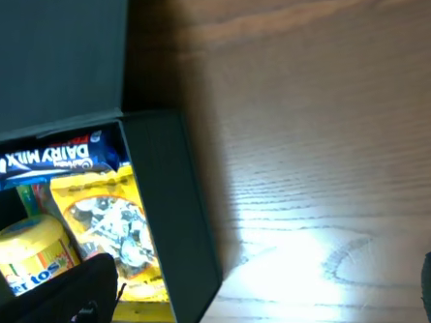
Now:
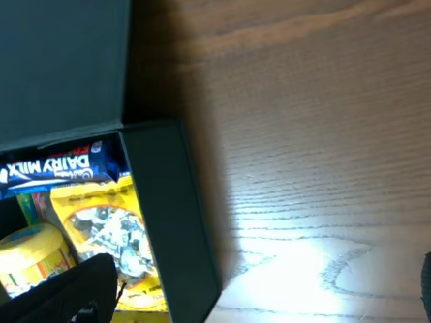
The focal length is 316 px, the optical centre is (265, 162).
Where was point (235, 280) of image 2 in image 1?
[236, 271]
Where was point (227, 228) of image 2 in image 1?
[227, 219]
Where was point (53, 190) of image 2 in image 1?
[53, 180]
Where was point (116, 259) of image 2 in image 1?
[116, 250]
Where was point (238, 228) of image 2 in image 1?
[239, 219]
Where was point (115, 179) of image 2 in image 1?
[115, 169]
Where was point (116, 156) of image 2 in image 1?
[116, 145]
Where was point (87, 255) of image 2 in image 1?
[88, 246]
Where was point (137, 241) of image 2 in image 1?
[137, 231]
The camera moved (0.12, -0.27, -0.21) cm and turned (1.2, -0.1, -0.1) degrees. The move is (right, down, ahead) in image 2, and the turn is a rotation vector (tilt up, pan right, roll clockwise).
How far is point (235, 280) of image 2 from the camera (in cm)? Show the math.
Same point in image 1: (236, 271)
Lens distortion: small
Without the rotation = (236, 271) rotated by (-1.2, 0.1, 0.1) degrees = (236, 278)
Disparity in y = 278 - 280 = -2 px, too small to triangulate
Depth by eye ≈ 31.0 cm
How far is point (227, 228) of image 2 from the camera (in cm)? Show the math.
Same point in image 1: (227, 219)
Lens distortion: small
Without the rotation = (227, 219) rotated by (-1.2, 0.1, 0.1) degrees = (227, 226)
Disparity in y = 226 - 228 = -2 px, too small to triangulate
Depth by eye ≈ 30.0 cm
